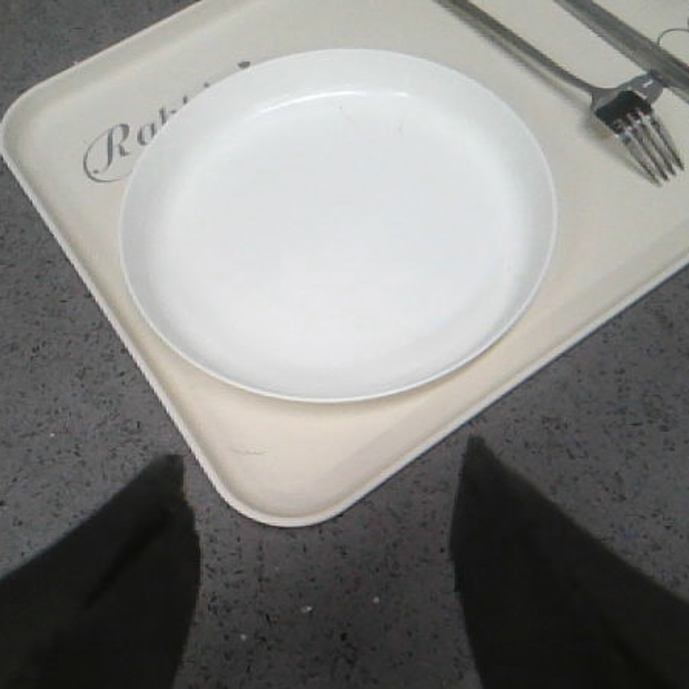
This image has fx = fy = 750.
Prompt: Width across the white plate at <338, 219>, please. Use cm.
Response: 18.4 cm.

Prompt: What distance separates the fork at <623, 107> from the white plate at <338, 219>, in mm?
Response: 137 mm.

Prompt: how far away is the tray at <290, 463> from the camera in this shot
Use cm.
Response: 28.8 cm.

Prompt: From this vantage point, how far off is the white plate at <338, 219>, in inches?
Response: 13.4 in.

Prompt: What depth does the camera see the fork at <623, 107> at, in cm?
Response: 34.0 cm.

